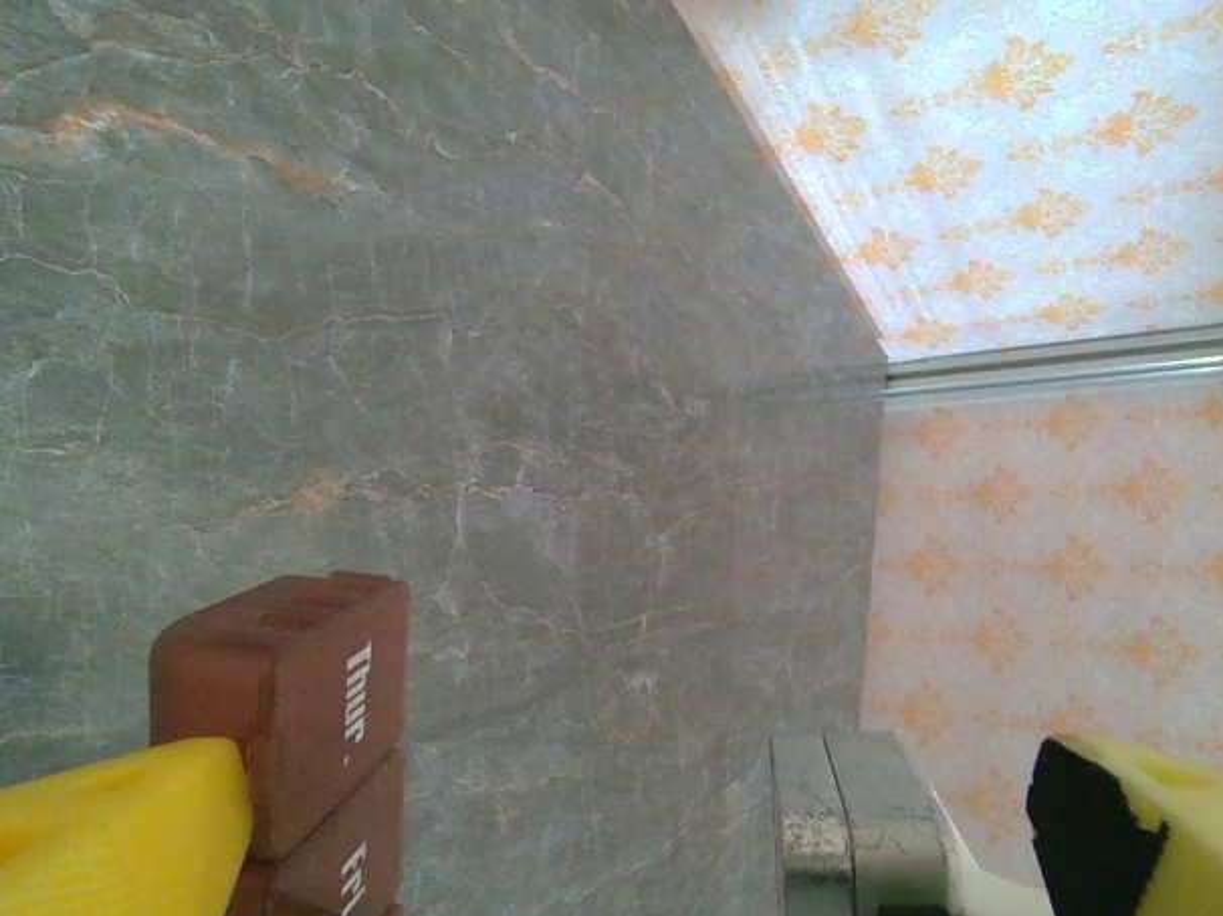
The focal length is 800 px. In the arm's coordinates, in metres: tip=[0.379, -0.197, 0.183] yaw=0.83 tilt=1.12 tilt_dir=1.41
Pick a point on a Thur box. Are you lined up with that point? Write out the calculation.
Thur box: at (303, 687)
Going straight down, the gripper lands at: (374, 732)
Gap right in the picture ≈ -0.019 m
Gap up in the picture ≈ 0.011 m
Picture right, in the arm's axes = (cos(yaw), sin(yaw)) = (cos(0.83), sin(0.83)) = (0.675, 0.738)
Picture up, in the arm's axes = (-sin(yaw), cos(yaw)) = (-0.738, 0.675)
Move = gap right * picture right + gap up * picture up = -0.019 * (0.675, 0.738) + 0.011 * (-0.738, 0.675) = (-0.021, -0.007) m
New position = tip + move = (0.379, -0.197) + (-0.021, -0.007) = (0.358, -0.204) m
Length of the move = sqrt((-0.021)^2 + (-0.007)^2) = 0.022 m
Lined up (within 0.02 m)? 0.022 >= 0.02, so no
